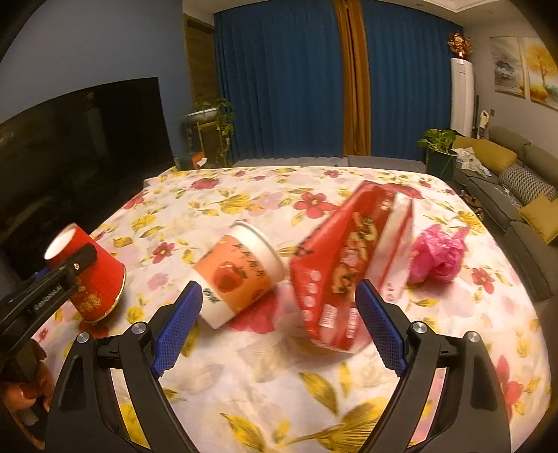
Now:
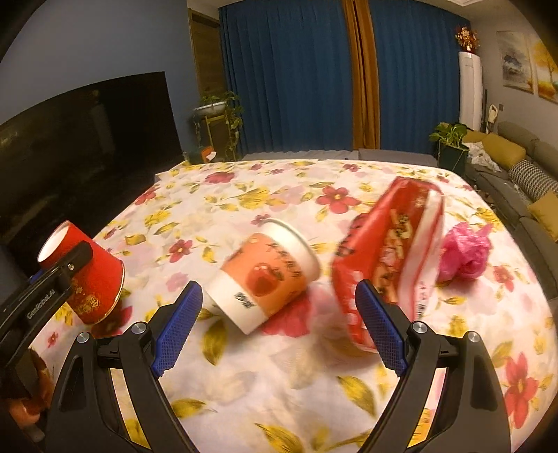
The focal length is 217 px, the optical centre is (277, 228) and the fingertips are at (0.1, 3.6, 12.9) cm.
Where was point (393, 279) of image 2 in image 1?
[356, 279]
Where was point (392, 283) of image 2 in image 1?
[355, 284]
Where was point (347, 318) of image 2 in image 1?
[303, 314]
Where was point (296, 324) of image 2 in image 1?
[262, 321]
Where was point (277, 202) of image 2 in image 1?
[256, 207]
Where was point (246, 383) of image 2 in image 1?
[213, 375]
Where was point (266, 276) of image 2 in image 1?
[230, 274]
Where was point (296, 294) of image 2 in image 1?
[262, 293]
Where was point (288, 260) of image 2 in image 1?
[252, 260]
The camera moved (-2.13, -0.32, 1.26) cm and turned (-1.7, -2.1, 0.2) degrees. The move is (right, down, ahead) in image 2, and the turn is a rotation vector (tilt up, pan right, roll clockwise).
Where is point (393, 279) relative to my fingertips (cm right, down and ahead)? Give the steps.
Match in image 1: (356, 279)
Lens distortion: too large to triangulate
Depth by eye ≈ 14.8 cm
Right of the camera ≈ 9.1 cm
Down from the camera ≈ 4.0 cm
Offset = (right, down, depth) − fingertips = (9.1, 4.0, 14.8) − (0.1, 3.6, 12.9) = (9.0, 0.4, 1.9) cm
Is that point where the fingertips would close? no
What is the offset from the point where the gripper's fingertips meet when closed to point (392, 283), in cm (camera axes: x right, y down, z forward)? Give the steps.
Match in image 1: (355, 284)
Lens distortion: too large to triangulate
Depth by eye ≈ 14.7 cm
Right of the camera ≈ 8.9 cm
Down from the camera ≈ 4.3 cm
Offset = (right, down, depth) − fingertips = (8.9, 4.3, 14.7) − (0.1, 3.6, 12.9) = (8.8, 0.7, 1.8) cm
Is that point where the fingertips would close? no
